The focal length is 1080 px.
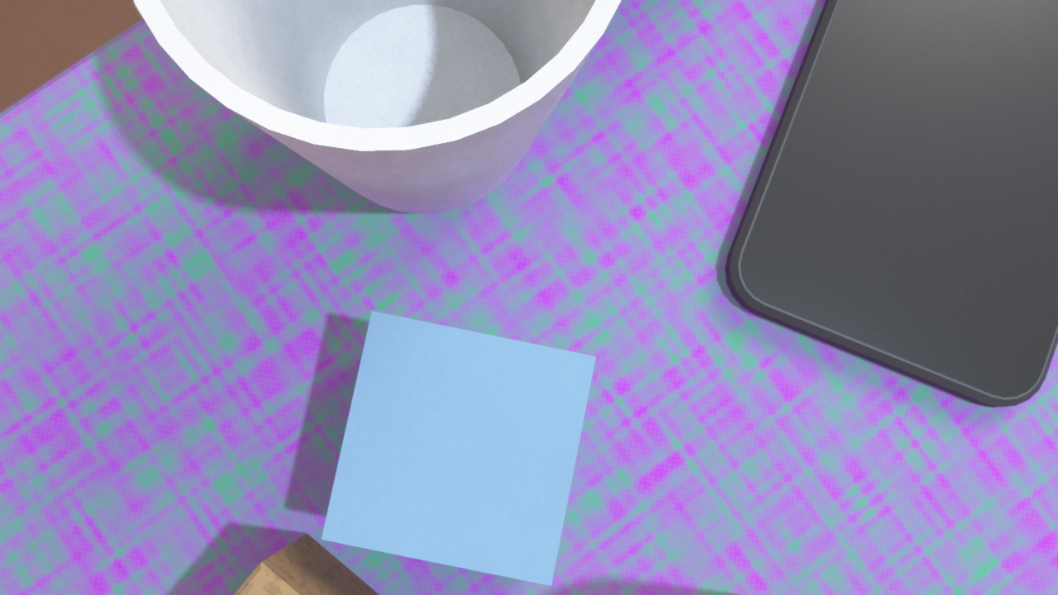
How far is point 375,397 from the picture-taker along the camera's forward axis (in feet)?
0.637

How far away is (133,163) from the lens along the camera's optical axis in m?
0.239

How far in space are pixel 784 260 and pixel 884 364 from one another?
3.1cm

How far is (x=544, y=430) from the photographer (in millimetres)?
195

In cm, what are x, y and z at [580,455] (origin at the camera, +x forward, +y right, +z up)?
(23.6, 1.1, -3.4)

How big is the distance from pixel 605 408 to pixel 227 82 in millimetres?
122

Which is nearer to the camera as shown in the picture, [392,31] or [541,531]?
[541,531]

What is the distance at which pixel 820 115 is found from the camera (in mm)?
237

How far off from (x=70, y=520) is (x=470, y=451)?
0.096 meters

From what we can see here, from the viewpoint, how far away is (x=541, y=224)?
0.791ft

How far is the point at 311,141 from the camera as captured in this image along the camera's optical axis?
5.54 inches

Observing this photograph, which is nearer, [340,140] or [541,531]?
[340,140]

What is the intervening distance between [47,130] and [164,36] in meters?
0.114

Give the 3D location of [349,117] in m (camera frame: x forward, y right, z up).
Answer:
(0.238, -0.039, 0.039)

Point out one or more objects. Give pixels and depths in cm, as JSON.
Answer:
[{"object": "cube", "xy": [459, 448], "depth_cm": 19.4}]

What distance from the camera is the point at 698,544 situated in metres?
0.234

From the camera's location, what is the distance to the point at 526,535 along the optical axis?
0.192 m

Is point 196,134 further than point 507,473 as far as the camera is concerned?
Yes
